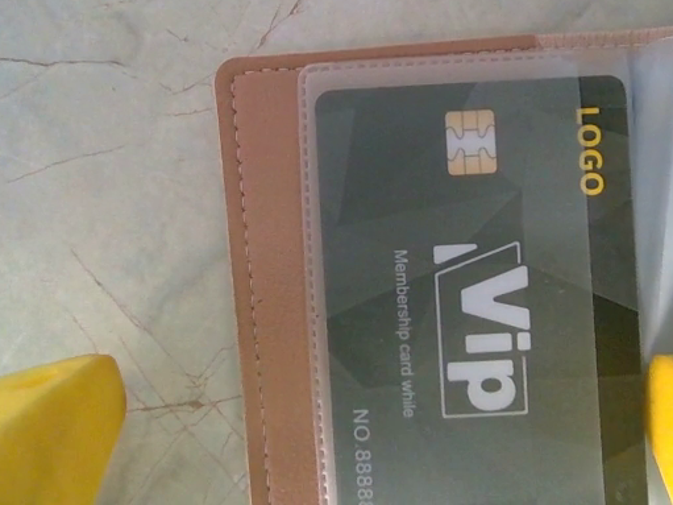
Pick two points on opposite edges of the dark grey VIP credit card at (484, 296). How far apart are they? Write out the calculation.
Actual size ≈ 5.4 cm
Endpoints: (326, 304), (635, 289)
Size in the image = √((635 - 326)² + (304 - 289)²) = 309 px
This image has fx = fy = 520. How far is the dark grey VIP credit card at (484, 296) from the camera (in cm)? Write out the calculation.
Distance = focal length · actual size / size in the image = 520 · 5.4 / 309 = 9.1 cm
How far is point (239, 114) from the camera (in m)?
0.10
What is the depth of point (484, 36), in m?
0.10
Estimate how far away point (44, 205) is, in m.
0.10
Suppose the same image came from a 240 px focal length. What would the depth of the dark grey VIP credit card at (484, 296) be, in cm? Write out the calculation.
Distance = focal length · actual size / size in the image = 240 · 5.4 / 309 = 4.2 cm
